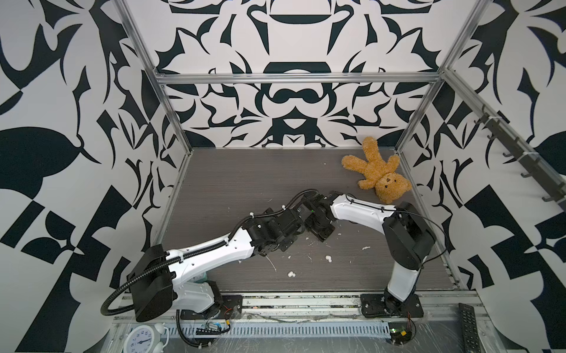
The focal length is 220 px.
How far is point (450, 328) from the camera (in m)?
0.72
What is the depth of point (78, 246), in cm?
60.5
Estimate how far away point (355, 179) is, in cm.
110.2
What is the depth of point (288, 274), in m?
0.82
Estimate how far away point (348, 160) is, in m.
1.10
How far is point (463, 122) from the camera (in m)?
0.85
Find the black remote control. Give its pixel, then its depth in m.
(471, 344), 0.686 m
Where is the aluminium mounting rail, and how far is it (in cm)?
(275, 305), 77.2 cm
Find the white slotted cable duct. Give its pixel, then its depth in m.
(352, 329), 0.723 m
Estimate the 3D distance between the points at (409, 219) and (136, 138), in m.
0.95
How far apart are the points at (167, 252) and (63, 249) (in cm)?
35.5
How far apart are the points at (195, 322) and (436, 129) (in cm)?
120.4
